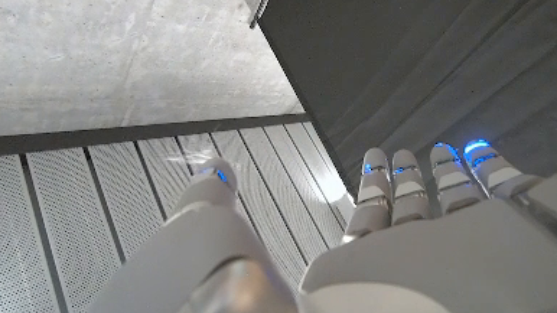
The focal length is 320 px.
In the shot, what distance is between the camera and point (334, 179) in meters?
2.238

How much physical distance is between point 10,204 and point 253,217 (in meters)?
0.931

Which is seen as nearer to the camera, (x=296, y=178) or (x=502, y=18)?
(x=502, y=18)

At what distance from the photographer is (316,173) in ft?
7.138

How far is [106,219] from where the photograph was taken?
1.377 metres

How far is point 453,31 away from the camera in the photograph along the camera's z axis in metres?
0.743

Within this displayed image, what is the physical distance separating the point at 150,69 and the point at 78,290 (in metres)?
0.798

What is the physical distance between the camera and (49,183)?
4.428 ft

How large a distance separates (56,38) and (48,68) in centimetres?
12.6

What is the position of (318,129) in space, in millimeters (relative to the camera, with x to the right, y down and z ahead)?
(153, -94, 1170)

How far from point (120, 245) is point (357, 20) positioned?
117.6 cm

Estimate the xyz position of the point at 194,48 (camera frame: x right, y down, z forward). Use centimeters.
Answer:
(-35.7, -43.6, 143.7)

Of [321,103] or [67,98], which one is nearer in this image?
[321,103]

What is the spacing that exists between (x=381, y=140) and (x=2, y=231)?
1268 mm

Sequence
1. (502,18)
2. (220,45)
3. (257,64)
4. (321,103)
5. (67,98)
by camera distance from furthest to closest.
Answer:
(257,64)
(220,45)
(67,98)
(321,103)
(502,18)

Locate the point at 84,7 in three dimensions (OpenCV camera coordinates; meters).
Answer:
(-0.605, -0.436, 1.087)

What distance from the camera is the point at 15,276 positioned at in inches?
45.13

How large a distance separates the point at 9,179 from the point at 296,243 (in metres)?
1.216

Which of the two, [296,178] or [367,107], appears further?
[296,178]

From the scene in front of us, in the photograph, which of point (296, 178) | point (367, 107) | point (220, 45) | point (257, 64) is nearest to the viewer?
point (367, 107)

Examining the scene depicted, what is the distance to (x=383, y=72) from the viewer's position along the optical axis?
3.023 feet

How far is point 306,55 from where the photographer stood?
3.870ft

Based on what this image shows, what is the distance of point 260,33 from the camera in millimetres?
1555
